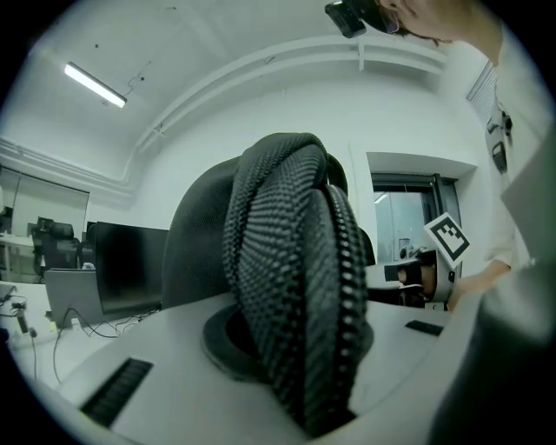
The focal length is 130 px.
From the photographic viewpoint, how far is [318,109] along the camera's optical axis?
0.91m

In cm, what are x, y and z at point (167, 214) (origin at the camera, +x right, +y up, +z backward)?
(-139.5, 9.0, -133.6)

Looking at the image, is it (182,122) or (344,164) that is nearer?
(344,164)

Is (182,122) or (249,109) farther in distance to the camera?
(182,122)

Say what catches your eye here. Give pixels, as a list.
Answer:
- padded mesh shoulder strap (290,287)

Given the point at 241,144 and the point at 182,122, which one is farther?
the point at 182,122

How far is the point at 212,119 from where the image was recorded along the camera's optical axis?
4.462 feet

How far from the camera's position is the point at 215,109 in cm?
140.3

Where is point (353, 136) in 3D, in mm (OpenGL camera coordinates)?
(533, 623, -783)

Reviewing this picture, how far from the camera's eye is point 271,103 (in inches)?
42.36

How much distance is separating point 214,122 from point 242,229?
1.94 metres

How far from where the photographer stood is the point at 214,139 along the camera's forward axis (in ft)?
4.11

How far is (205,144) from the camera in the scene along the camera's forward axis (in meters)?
1.29

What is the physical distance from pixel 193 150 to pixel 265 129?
1.01 m

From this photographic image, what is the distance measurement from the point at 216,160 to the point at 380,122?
1485 millimetres

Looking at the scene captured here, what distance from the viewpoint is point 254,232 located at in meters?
0.07

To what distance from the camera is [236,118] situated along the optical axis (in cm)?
119.4

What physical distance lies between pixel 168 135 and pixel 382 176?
327.1 cm
